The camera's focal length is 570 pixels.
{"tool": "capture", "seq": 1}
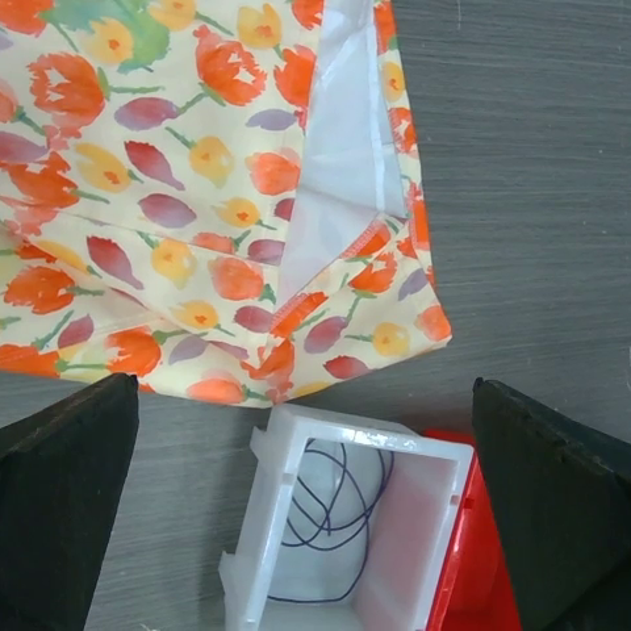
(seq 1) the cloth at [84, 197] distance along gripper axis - 7 in.
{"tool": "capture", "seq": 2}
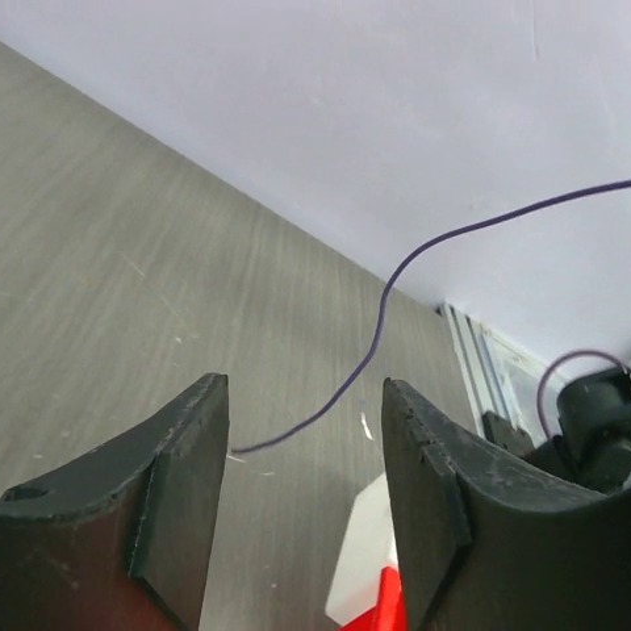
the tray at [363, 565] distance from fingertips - 9 in.
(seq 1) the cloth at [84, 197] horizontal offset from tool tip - 5 in to the left.
